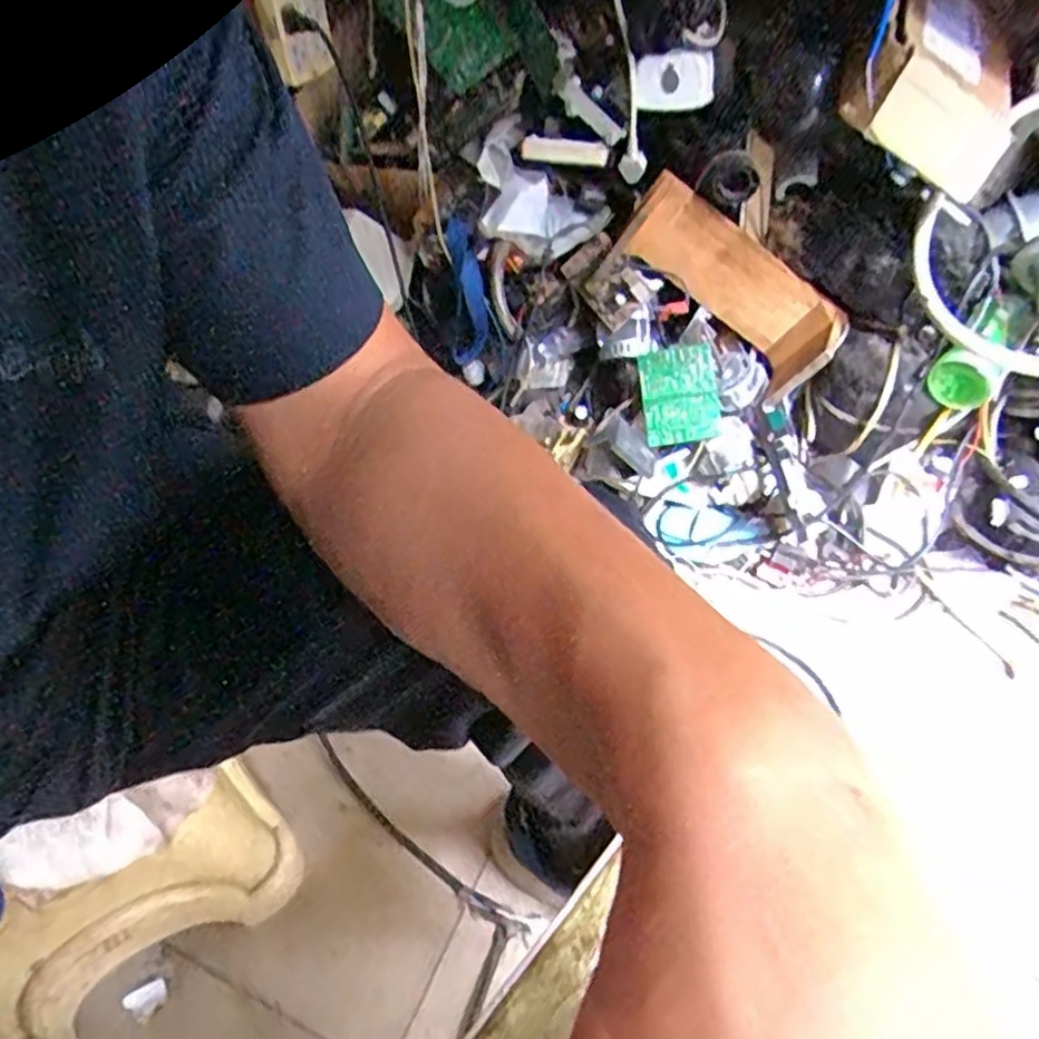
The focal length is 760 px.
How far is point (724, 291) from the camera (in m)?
0.948
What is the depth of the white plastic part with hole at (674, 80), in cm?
86.2
